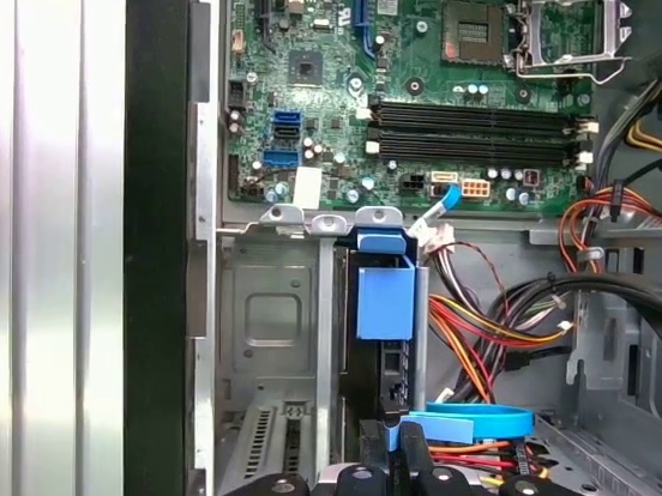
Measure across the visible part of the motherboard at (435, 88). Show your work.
True span ≈ 24.1 cm
Endpoints: (227, 87), (590, 90)
Span in pixels = √((590 - 227)² + (90 - 87)²) = 363 px
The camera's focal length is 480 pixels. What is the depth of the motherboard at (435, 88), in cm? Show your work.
Depth = focal length · true span / span in pixels = 480 · 24.1 / 363 = 31.9 cm
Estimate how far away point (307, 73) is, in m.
0.299
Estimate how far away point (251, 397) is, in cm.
31.7
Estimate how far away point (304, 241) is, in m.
0.318
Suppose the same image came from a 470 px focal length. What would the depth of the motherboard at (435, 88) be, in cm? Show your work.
Depth = focal length · true span / span in pixels = 470 · 24.1 / 363 = 31.2 cm
